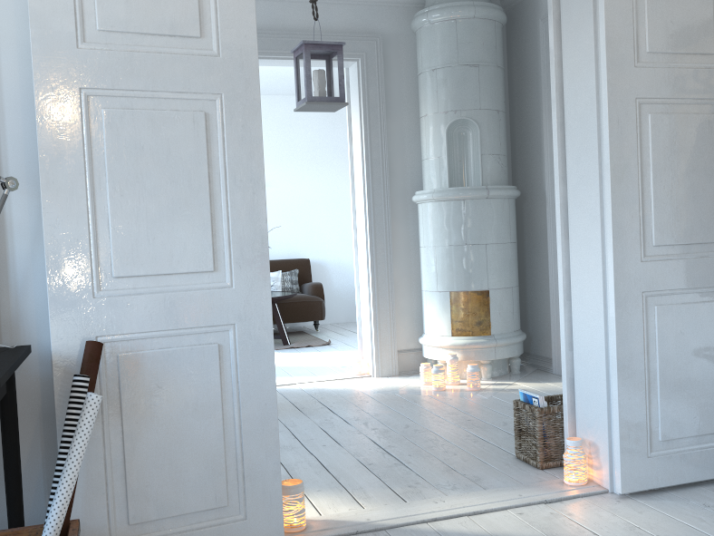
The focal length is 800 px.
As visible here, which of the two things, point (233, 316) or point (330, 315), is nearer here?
point (233, 316)

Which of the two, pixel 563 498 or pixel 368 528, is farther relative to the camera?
pixel 563 498

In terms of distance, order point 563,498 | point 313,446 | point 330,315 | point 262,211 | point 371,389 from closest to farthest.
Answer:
point 262,211 < point 563,498 < point 313,446 < point 371,389 < point 330,315

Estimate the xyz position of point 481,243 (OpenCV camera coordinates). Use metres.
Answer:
(0.86, -0.17, 5.50)

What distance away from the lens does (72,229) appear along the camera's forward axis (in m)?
2.33

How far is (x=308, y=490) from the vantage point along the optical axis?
3.30 meters

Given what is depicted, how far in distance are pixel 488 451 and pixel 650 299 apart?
3.79 ft

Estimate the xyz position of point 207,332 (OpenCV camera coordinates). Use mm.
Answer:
(-465, 200, 2504)

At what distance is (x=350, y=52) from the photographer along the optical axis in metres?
5.80

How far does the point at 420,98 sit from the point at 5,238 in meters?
3.83

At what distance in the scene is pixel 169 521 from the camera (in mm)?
2461

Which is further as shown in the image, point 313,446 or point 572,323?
point 313,446

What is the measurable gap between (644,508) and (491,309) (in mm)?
2730

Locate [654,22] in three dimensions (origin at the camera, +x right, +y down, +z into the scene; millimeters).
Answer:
(1105, -912, 2967)

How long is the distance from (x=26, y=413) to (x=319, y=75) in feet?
7.56

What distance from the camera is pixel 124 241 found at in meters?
2.39

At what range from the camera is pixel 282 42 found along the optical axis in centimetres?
567

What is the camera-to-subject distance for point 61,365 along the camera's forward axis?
91.2 inches

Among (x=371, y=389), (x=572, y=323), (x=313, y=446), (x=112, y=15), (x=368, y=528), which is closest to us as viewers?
(x=112, y=15)

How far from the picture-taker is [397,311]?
19.7ft

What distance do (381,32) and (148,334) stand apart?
408cm

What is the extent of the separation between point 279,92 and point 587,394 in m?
7.18

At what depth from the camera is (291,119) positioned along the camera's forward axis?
32.1 ft
